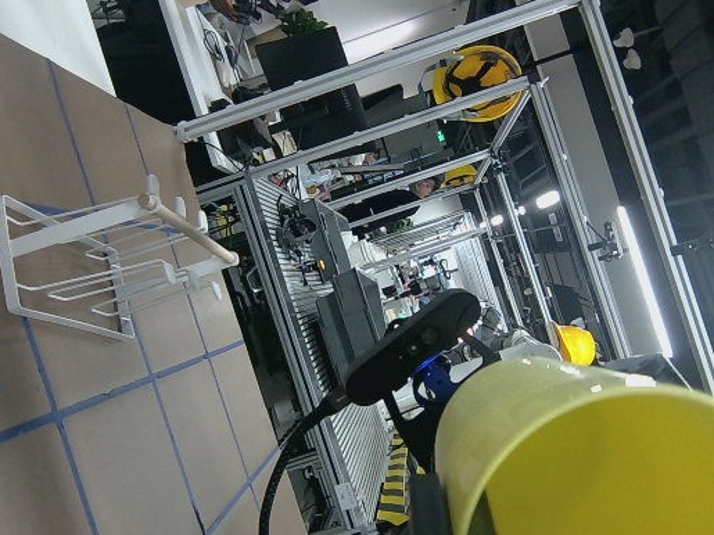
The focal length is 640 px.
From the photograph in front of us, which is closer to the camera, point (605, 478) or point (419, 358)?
point (605, 478)

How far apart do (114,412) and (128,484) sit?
0.291 ft

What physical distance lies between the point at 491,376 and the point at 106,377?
72.2 cm

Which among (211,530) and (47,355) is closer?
(47,355)

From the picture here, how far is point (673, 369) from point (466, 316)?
0.11 metres

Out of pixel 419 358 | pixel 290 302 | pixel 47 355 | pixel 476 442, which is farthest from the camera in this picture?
pixel 290 302

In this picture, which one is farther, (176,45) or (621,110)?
(176,45)

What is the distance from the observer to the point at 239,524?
3.469 feet

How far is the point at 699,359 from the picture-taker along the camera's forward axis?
4.293 feet

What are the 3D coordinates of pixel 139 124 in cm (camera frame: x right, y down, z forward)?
(-40.2, -26.6, 122.5)

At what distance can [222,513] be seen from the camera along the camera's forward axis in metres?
1.01

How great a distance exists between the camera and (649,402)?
6.46 inches

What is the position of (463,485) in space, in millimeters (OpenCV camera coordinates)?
(23, 47, 136)

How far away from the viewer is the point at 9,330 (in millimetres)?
665

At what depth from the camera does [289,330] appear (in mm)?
1960

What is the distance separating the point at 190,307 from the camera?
1.17 metres

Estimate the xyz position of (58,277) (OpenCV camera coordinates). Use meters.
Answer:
(-0.354, 0.013, 0.786)

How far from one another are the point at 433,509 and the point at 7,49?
91.0 cm

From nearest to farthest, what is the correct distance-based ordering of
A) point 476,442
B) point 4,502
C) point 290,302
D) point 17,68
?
point 476,442
point 4,502
point 17,68
point 290,302

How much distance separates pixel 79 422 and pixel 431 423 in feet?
1.80

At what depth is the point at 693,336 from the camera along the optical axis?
1321 mm

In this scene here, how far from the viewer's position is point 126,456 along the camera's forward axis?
0.80 metres

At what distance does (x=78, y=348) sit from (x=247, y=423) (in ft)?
1.74
